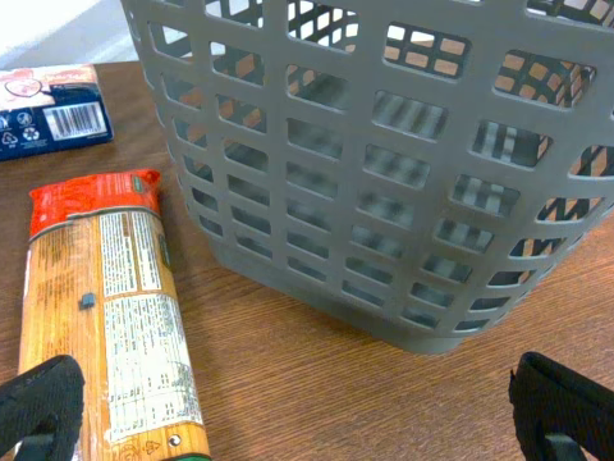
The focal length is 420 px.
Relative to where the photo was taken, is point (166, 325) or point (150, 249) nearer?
point (166, 325)

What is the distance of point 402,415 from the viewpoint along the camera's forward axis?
0.769 ft

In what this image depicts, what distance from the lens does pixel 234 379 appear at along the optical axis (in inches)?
9.53

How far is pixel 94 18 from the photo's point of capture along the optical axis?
1.669ft

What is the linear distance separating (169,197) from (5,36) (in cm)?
33.6

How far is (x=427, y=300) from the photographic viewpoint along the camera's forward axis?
0.218 meters

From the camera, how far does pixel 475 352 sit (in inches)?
10.52

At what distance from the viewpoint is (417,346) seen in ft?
0.837

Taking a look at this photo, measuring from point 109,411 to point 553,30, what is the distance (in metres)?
0.226

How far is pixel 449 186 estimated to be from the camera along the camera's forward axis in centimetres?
15.3

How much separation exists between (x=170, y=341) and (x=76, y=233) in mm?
112

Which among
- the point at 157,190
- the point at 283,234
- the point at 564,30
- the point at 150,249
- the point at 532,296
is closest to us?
the point at 564,30

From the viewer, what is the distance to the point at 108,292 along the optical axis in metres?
0.245

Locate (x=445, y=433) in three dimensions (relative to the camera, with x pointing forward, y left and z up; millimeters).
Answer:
(228, -77, -113)

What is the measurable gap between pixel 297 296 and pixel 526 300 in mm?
170

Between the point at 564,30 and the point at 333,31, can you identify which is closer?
the point at 564,30

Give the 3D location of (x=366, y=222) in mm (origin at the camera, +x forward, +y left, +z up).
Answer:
(185, -27, 4)
